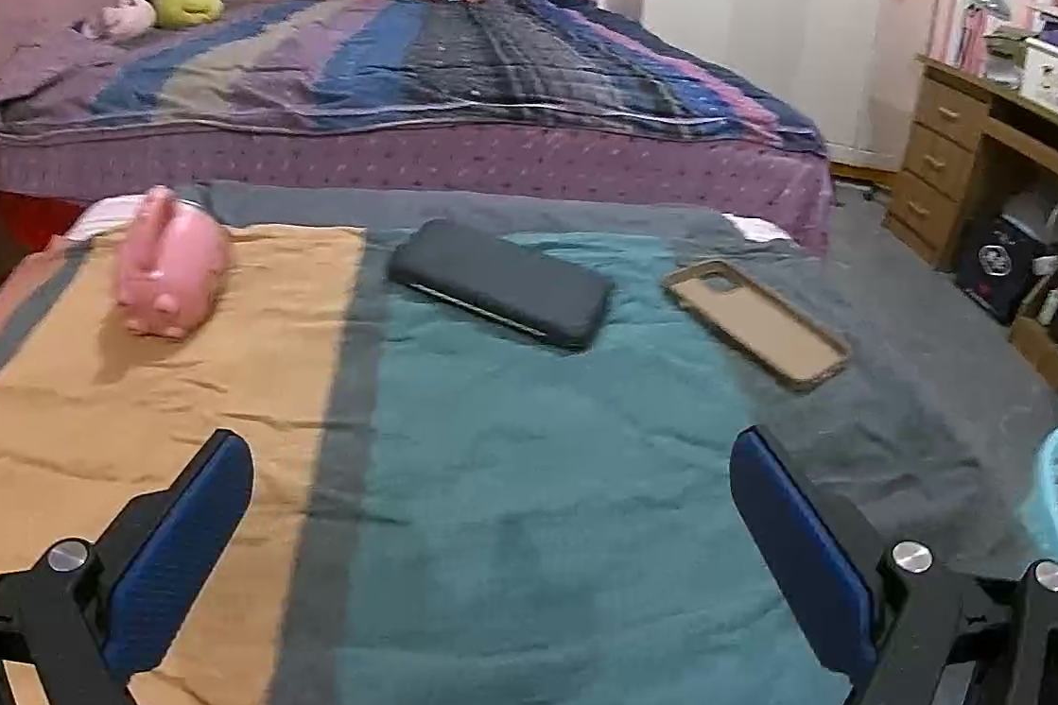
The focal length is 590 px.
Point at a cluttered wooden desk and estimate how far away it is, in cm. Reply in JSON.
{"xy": [962, 144], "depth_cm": 153.9}
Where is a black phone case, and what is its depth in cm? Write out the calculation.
Position in the image: (500, 283)
Edge pixels: (397, 245), (605, 321)
Span in pixels = sqrt((605 - 397)**2 + (321 - 245)**2) = 221 px
True span ~ 15.8 cm
Depth = focal length * true span / span in pixels = 590 * 15.8 / 221 = 42.2 cm
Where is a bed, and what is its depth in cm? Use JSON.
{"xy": [394, 87], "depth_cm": 96.5}
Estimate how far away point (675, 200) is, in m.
1.00
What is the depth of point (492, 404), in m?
0.33
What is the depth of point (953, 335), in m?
1.32
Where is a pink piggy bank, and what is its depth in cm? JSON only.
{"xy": [172, 266], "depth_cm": 32.3}
